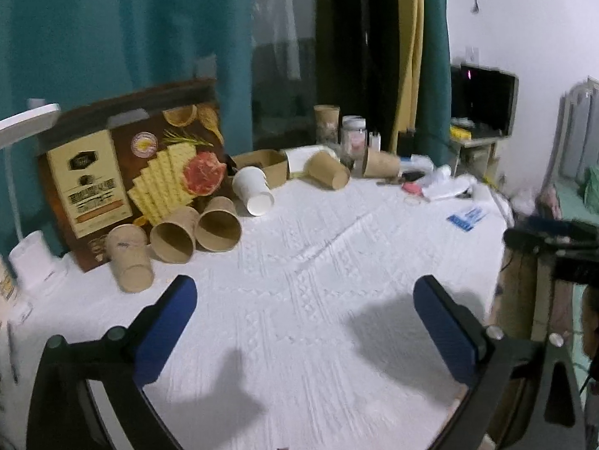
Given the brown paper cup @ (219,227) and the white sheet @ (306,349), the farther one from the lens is the brown paper cup.
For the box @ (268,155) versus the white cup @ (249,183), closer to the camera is the white cup.
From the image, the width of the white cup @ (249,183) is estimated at 0.060 metres.
